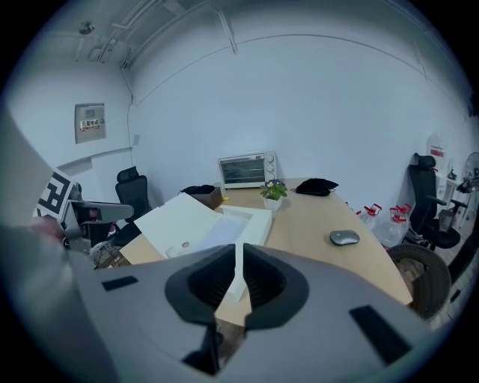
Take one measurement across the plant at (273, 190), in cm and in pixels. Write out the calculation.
Actual span ~ 8.5 cm
Edges: (273, 179), (273, 199)
Span in the image = 199 - 179 = 20 px
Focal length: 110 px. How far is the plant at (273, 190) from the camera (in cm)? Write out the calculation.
Depth = focal length * actual span / span in the image = 110 * 8.5 / 20 = 46.8 cm
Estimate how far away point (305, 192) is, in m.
0.630
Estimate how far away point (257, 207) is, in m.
0.578
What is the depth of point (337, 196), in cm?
53.3
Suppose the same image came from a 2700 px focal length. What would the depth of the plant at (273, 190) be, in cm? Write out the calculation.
Depth = focal length * actual span / span in the image = 2700 * 8.5 / 20 = 1147.5 cm
